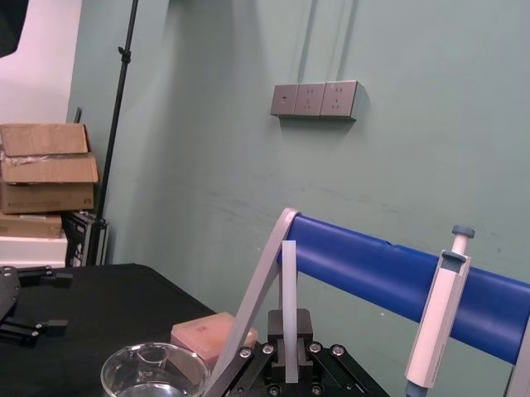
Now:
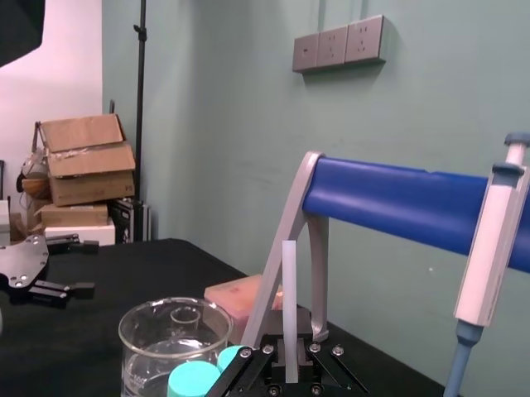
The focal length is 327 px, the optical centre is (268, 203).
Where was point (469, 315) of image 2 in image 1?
[417, 378]
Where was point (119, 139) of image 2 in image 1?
[84, 150]
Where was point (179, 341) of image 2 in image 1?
[155, 385]
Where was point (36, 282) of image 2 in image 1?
[7, 319]
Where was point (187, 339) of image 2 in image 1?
[162, 383]
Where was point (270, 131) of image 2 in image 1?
[243, 165]
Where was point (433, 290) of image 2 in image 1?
[383, 334]
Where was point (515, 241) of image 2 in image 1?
[456, 317]
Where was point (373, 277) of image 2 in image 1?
[330, 317]
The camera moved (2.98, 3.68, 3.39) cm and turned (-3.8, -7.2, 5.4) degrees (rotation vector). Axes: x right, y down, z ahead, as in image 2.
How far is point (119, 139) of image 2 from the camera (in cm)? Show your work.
Same point in image 1: (84, 150)
Lens distortion: small
With the camera's turn undone = (84, 150) rotated by (3.8, 7.2, -5.4) degrees = (128, 146)
Shift in x = 128 - 119 = 9 px, too small to triangulate
Depth: about 176.2 cm
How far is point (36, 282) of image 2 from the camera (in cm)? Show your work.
Same point in image 1: (7, 319)
Lens distortion: small
With the camera's turn undone = (7, 319) rotated by (3.8, 7.2, -5.4) degrees = (83, 306)
Shift in x = 83 - 36 = 47 px
Pixels from centre = 83 - 268 = -185 px
Depth = (focal length * move right - pixels from centre * move ahead) / shift = (327 * 2.98 - (-185) * 3.39) / 47 = (974.46 - (-627.15)) / 47 = 1601.61 / 47 = 34.1 cm
